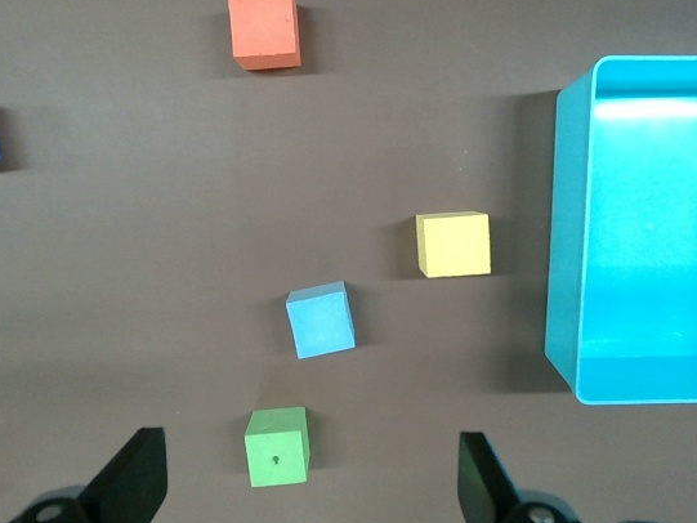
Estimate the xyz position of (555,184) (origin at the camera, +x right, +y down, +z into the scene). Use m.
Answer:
(0.223, -0.083, 0.534)

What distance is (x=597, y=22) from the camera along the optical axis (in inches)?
20.40

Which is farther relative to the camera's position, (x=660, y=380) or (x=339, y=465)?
(x=339, y=465)

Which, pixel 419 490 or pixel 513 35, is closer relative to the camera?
pixel 513 35

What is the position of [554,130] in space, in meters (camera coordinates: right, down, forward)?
(0.223, -0.141, 0.535)

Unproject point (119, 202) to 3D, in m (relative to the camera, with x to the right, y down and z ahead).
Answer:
(-0.252, -0.064, 0.546)

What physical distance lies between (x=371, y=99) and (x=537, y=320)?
0.309 m

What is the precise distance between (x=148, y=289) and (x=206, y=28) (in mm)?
288

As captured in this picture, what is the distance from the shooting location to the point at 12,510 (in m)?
0.603

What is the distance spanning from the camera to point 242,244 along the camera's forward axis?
55.3 centimetres

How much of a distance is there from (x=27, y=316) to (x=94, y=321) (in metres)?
0.077

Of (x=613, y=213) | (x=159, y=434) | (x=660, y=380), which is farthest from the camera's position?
(x=613, y=213)

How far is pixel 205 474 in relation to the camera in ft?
1.953

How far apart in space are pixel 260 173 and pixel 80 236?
0.702 ft

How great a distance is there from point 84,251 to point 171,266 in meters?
0.099

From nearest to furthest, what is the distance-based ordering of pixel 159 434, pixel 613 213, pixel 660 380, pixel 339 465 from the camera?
1. pixel 159 434
2. pixel 660 380
3. pixel 613 213
4. pixel 339 465

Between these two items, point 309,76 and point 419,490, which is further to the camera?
point 419,490

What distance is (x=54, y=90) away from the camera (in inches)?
20.75

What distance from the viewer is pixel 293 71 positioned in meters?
0.525

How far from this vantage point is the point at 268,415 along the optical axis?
1.863ft

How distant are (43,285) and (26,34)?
0.269 meters

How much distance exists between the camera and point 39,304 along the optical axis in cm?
56.3

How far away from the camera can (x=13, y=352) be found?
0.572 metres
